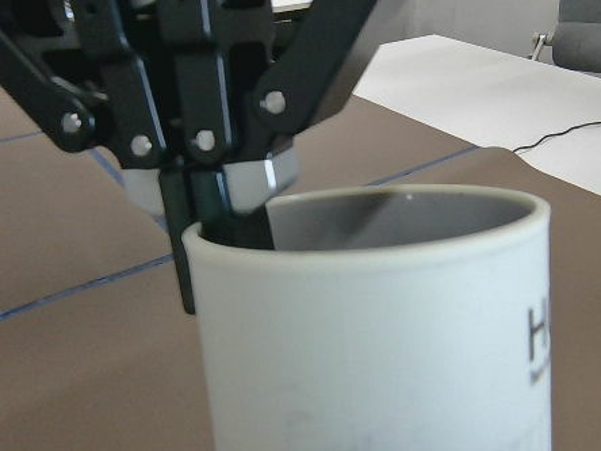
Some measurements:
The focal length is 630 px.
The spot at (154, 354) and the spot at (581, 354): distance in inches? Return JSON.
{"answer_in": 12.4}
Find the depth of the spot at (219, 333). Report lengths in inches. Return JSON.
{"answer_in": 5.3}
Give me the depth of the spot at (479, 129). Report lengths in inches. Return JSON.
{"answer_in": 43.6}
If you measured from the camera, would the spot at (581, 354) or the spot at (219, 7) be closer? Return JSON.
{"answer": "spot at (219, 7)"}
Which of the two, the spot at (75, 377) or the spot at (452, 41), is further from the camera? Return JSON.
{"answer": "spot at (452, 41)"}
